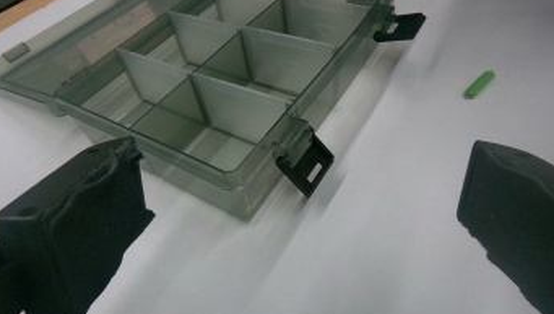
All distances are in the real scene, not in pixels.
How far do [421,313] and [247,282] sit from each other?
0.074 metres

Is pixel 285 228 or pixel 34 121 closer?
pixel 285 228

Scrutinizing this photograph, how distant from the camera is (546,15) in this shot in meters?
0.270

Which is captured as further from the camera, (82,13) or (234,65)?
(82,13)

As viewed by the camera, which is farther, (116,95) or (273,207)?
(116,95)

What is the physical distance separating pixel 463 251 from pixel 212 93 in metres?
0.149

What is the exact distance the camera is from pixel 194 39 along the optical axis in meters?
0.251

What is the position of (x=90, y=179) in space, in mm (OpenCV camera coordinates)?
(-40, 5, 75)

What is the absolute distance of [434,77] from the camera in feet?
0.773

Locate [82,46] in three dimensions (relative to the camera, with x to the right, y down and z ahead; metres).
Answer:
(-0.170, -0.096, 0.309)

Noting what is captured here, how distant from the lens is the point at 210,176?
0.500ft

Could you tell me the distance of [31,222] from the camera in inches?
2.46

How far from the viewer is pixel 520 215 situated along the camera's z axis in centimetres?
7.2

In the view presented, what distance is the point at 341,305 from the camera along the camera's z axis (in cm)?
14.7

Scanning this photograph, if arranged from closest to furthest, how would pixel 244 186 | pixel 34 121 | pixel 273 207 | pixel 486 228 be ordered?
pixel 486 228
pixel 244 186
pixel 273 207
pixel 34 121

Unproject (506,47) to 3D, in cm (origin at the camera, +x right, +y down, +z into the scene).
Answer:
(16.1, -7.6, 24.8)

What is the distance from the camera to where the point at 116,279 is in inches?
6.52

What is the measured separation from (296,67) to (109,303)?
0.163 metres

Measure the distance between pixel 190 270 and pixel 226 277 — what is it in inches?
0.71

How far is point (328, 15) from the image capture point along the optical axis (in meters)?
0.237

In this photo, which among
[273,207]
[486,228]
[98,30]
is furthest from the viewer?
[98,30]

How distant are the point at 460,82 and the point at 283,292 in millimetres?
176
